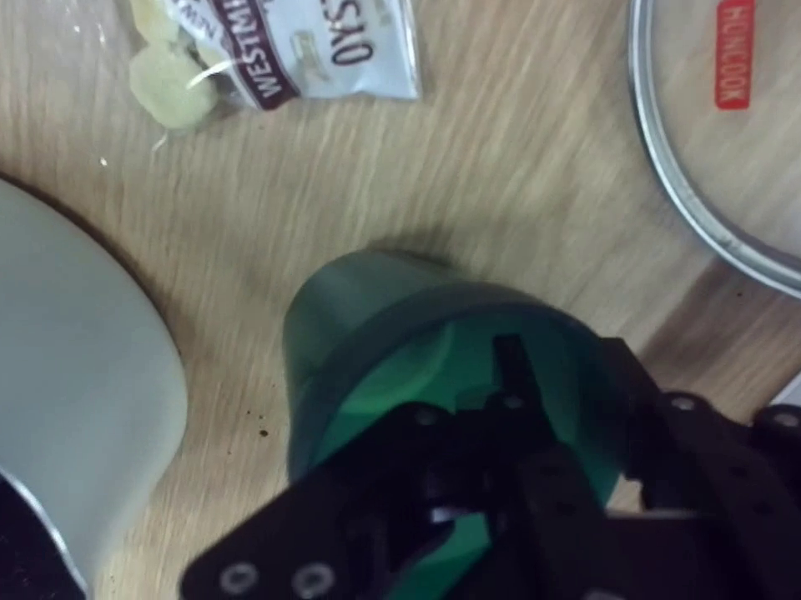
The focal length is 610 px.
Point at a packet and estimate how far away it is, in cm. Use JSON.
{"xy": [249, 52], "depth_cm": 15.4}
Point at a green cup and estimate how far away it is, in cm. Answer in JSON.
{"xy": [394, 323], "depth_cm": 13.6}
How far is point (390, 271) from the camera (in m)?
0.172
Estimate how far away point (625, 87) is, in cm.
16.5
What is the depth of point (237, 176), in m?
0.191
